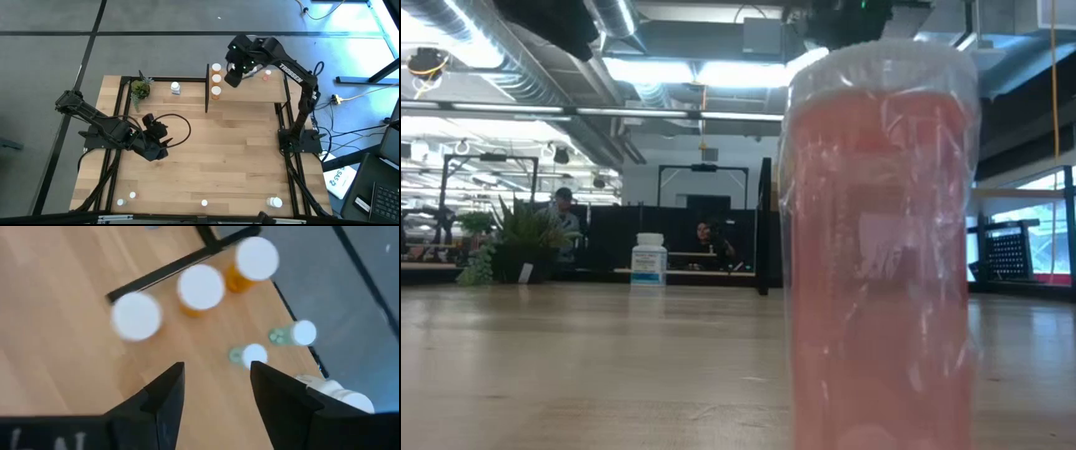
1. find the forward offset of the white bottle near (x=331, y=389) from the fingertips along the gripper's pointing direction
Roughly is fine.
About 0.08 m
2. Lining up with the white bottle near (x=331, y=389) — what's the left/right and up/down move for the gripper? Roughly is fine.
Right: 0.13 m, down: 0.07 m
